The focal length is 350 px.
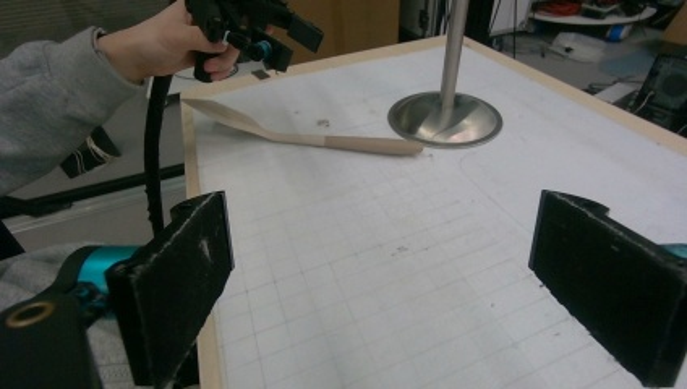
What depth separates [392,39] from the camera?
2079 millimetres

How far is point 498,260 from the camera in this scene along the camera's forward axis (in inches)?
11.42

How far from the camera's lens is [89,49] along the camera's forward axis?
346mm

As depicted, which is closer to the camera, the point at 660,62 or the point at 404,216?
the point at 404,216

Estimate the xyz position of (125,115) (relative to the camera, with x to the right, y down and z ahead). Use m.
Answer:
(-1.280, -0.460, 2.062)

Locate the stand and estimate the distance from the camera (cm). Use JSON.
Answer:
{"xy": [444, 117], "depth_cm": 45.4}

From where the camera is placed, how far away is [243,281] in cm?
29.1

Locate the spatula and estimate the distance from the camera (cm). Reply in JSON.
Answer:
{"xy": [324, 140], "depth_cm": 43.7}

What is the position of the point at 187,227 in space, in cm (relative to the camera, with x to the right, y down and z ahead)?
(-3.3, 0.7, 7.5)

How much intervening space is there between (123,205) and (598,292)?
63.40 inches

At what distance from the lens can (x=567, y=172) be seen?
0.370 metres

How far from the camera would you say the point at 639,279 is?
6.5cm

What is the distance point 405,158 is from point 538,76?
31.5 centimetres

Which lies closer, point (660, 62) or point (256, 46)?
point (256, 46)

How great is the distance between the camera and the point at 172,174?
4.941ft

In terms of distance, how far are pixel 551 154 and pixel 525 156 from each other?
2.9 centimetres

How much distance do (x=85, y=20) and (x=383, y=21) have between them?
1.957 metres

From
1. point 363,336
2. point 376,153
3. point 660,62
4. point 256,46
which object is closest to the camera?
point 363,336

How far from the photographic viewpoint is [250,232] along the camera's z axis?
0.333m
